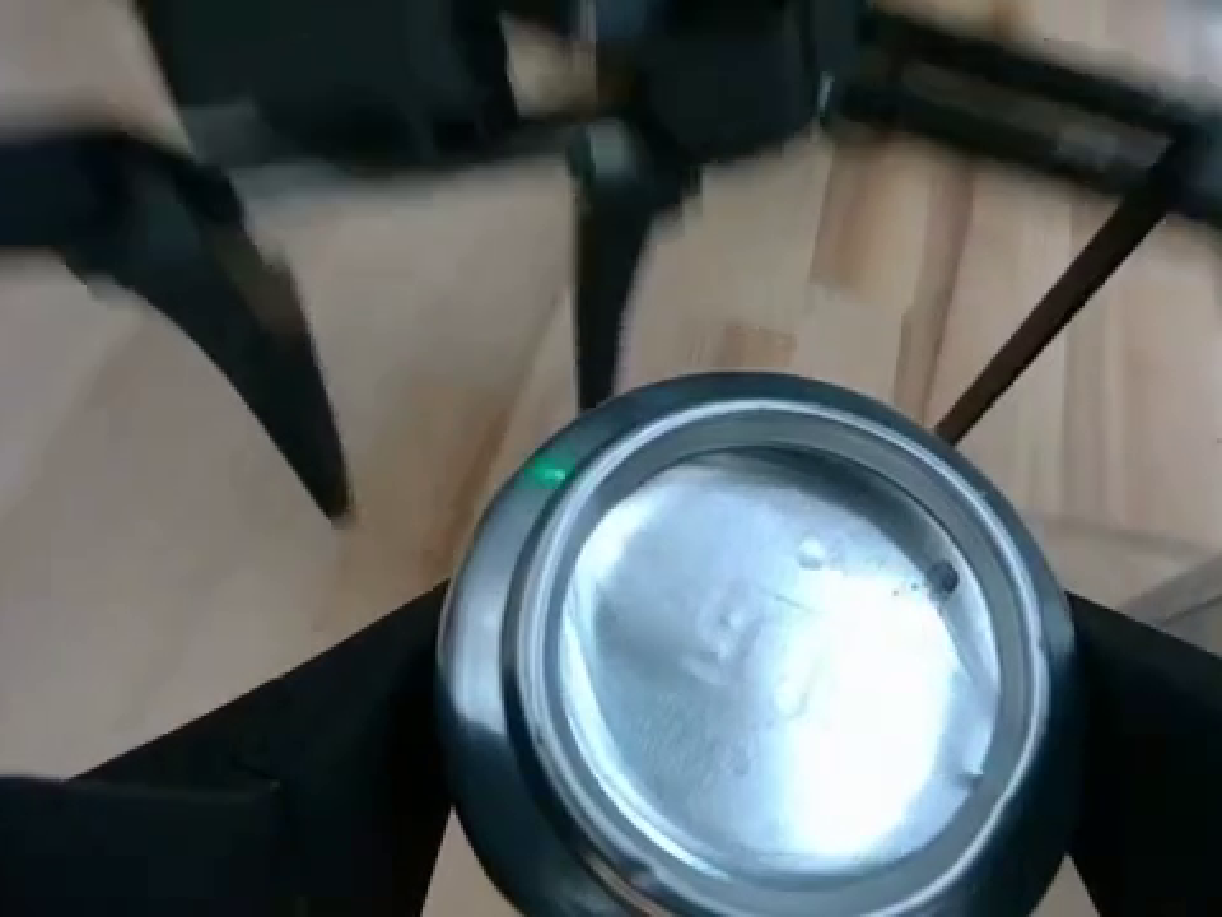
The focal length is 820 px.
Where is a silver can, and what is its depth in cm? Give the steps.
Pixel: (759, 717)
Opposite edges: (441, 645), (1070, 645)
Apparent span = 1070 - 441 = 629 px
Real span ≈ 6.3 cm
Distance from the camera = focal length · real span / apparent span = 820 · 6.3 / 629 = 8.2 cm
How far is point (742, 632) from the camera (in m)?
0.080
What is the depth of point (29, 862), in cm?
3.9
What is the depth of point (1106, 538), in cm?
30.2
